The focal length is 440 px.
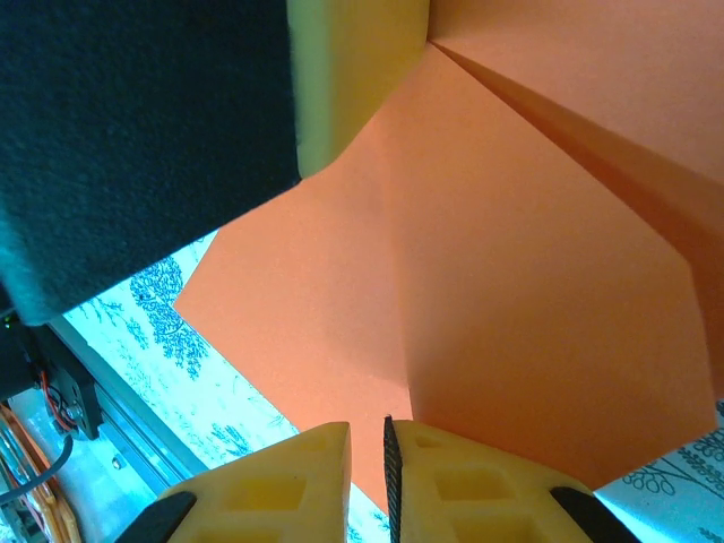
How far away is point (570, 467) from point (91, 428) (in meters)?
0.361

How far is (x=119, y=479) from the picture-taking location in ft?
1.180

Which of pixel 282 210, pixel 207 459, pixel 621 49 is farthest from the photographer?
pixel 207 459

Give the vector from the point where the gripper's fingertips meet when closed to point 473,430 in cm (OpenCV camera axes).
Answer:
(2.2, -0.2, 0.0)

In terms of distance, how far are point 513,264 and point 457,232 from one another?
0.040ft

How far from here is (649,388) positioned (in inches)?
2.87

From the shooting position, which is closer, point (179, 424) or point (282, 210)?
point (282, 210)

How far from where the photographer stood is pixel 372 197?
3.79 inches

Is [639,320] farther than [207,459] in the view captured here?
No

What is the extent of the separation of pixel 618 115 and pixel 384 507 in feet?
0.361

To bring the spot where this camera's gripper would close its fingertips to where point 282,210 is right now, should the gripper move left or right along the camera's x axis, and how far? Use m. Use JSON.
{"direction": "left", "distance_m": 0.023}

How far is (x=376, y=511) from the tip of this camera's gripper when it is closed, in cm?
6.1

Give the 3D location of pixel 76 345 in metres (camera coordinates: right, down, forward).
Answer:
(-0.205, 0.053, 0.311)

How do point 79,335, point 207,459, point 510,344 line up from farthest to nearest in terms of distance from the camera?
point 79,335, point 207,459, point 510,344

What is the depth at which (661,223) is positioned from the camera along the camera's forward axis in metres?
0.065

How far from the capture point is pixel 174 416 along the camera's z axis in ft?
0.750

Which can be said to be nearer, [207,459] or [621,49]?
[621,49]

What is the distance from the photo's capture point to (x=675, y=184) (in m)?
0.062

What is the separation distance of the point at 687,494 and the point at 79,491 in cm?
64.9

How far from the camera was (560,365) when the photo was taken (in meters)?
0.081

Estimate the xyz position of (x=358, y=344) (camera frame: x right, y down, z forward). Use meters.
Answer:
(-0.001, 0.015, 0.090)

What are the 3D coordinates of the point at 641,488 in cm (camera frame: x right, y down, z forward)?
(5.1, 4.0, 8.0)

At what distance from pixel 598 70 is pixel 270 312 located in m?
0.079

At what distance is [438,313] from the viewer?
95 millimetres

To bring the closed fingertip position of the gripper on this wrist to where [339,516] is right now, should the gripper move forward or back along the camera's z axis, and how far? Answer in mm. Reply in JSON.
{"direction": "back", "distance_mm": 36}

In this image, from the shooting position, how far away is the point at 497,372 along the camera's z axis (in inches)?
3.50
